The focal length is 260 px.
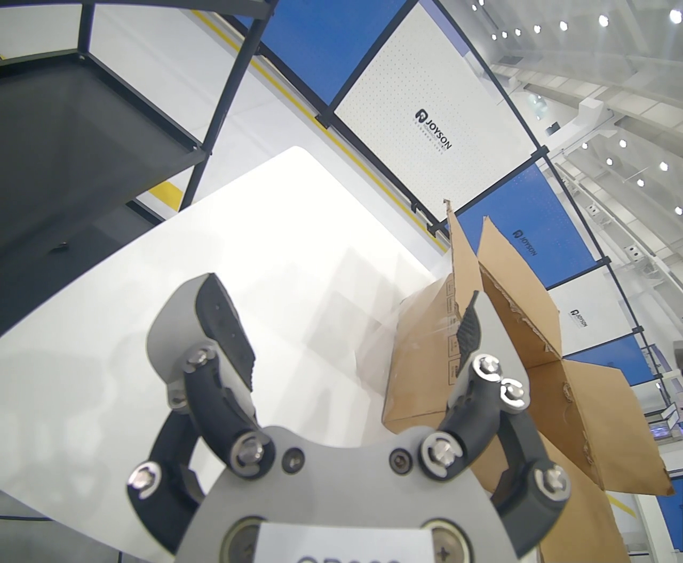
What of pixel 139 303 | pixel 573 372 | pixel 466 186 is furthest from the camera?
pixel 466 186

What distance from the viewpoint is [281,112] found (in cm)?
177.3

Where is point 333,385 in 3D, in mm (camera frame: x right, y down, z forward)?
(-17, 131, 319)

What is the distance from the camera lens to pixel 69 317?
7.30 inches

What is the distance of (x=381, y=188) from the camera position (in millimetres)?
2292

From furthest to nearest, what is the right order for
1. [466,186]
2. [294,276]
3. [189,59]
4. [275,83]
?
[466,186], [275,83], [189,59], [294,276]

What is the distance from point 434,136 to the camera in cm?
208.6

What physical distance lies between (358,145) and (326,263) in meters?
2.18

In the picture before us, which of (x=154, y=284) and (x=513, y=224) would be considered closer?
(x=154, y=284)

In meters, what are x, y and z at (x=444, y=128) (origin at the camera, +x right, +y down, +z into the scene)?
(0.783, -1.248, 2.032)

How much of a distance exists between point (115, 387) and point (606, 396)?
2.418 feet

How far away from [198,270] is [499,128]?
247.9cm

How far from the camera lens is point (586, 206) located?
4821mm

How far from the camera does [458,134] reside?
6.687 feet

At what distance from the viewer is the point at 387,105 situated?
1995 mm

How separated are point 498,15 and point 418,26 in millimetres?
4970

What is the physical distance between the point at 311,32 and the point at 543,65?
231.01 inches

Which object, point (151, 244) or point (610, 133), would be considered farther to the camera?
point (610, 133)

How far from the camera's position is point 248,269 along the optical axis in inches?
12.35

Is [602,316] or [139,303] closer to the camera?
[139,303]

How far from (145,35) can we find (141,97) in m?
1.27

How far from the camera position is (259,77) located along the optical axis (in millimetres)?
1797

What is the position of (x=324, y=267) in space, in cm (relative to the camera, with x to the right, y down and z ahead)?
(-3.6, -2.2, 40.6)
